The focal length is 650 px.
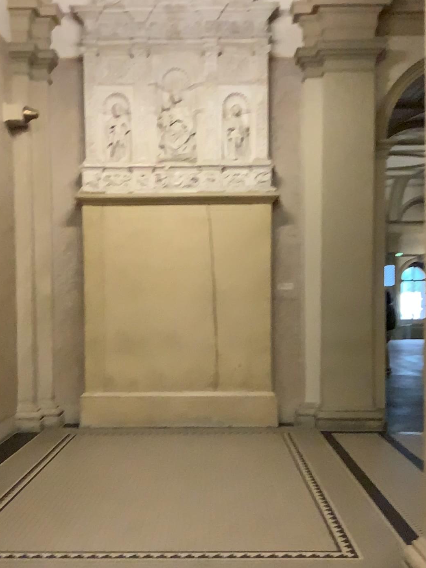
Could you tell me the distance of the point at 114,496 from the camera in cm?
467

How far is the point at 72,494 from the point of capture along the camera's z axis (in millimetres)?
4715

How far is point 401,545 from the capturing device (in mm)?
3520

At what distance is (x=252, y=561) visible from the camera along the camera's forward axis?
3.54 metres

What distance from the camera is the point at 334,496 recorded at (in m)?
4.59

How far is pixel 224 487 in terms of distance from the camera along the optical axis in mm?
4894

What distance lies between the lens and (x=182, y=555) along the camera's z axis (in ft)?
12.0

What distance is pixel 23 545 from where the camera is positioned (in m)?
3.78
